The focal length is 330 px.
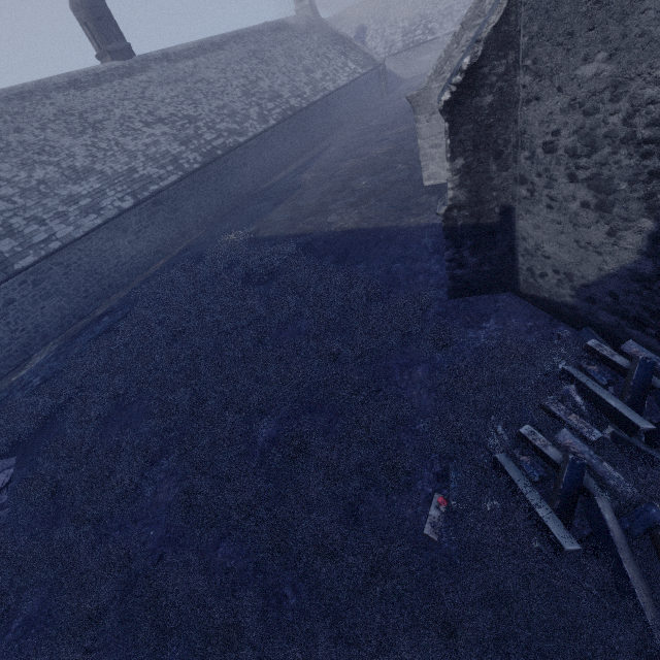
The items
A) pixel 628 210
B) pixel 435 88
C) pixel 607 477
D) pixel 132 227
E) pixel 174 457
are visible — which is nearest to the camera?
pixel 607 477

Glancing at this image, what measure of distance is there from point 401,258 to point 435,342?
409 centimetres

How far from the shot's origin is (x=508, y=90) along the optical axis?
5.16 metres

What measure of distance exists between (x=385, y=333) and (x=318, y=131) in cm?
2613

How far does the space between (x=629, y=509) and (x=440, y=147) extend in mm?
12538

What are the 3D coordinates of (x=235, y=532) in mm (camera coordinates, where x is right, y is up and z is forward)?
(-1483, -3185, 5188)

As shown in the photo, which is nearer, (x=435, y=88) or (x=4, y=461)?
(x=4, y=461)

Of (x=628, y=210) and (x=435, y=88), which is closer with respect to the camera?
(x=628, y=210)

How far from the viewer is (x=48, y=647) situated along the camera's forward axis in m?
5.00

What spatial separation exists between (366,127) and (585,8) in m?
26.2

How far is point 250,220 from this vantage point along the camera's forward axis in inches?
708

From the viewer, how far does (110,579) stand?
5109 millimetres

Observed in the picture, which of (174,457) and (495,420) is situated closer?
(495,420)

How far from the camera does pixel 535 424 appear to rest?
191 inches

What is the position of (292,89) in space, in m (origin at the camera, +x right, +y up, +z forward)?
(-2.98, 19.04, 26.09)

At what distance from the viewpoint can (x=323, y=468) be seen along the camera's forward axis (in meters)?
5.20

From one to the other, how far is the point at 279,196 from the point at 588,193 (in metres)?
17.3

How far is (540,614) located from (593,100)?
6062 mm

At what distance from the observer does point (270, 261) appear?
486 inches

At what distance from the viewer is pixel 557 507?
3.99m

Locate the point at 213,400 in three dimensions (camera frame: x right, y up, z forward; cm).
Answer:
(-266, -162, 755)

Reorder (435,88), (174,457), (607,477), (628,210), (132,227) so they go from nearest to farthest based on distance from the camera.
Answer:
1. (607,477)
2. (628,210)
3. (174,457)
4. (435,88)
5. (132,227)

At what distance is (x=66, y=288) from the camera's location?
14.4m
